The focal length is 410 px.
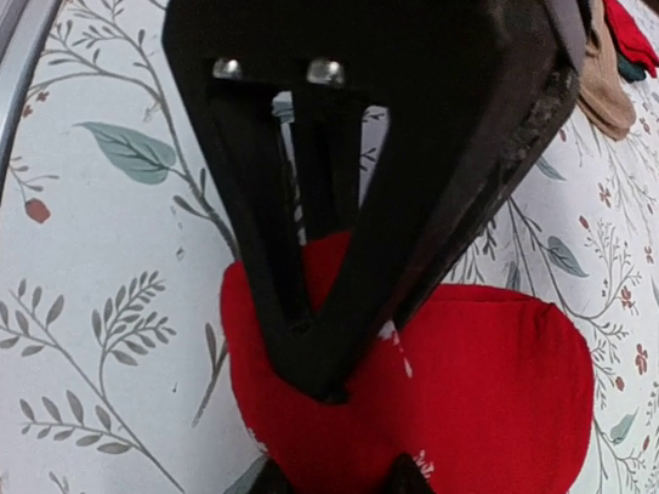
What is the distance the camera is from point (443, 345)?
11.5 cm

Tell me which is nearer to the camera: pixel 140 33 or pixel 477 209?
pixel 477 209

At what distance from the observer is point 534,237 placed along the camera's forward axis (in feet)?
0.522

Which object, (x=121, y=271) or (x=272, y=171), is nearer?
(x=272, y=171)

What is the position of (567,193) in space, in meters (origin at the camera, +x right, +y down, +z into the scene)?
(0.116, -0.027, 0.178)

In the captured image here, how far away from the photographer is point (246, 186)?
0.075m

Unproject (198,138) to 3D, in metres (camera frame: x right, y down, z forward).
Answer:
(-0.025, -0.021, 0.074)

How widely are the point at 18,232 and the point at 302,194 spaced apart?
3.09 inches

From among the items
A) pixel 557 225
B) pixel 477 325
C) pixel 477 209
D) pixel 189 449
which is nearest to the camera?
pixel 477 209

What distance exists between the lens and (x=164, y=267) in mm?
104

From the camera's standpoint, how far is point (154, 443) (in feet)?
0.296

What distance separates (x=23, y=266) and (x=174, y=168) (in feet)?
0.168

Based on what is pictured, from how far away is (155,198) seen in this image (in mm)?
108

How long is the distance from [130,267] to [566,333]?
5.26 inches

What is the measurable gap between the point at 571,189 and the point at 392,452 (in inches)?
6.37

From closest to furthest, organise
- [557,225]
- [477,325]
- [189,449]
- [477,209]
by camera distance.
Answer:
[477,209]
[189,449]
[477,325]
[557,225]

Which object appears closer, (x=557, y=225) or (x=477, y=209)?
(x=477, y=209)

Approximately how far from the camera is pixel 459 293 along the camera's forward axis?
12.4 centimetres

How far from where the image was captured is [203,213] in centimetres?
11.2

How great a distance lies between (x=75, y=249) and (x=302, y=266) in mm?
63

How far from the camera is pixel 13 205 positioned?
91 millimetres

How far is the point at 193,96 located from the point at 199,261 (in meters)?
0.050

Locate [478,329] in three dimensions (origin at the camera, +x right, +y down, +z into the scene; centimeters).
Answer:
(4.5, 2.5, 11.8)
